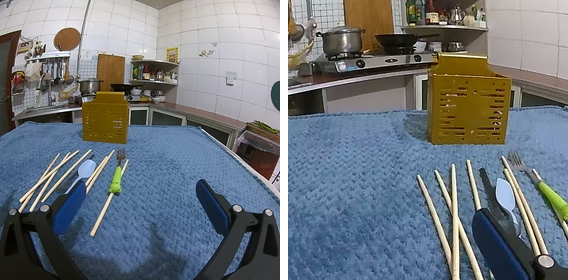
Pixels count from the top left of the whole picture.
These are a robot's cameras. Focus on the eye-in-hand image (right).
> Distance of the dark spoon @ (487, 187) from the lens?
Roughly 31.9 cm.
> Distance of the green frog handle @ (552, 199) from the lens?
Roughly 28.4 cm.
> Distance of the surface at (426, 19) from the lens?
Roughly 181.4 cm.
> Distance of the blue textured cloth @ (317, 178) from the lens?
Roughly 31.5 cm.
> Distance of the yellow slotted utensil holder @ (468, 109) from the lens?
Roughly 42.0 cm.
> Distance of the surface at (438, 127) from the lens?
Roughly 42.8 cm.
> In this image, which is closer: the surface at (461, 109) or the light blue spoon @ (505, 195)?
The light blue spoon @ (505, 195) is nearer.
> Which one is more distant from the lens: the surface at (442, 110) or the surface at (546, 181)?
The surface at (442, 110) is the more distant one.
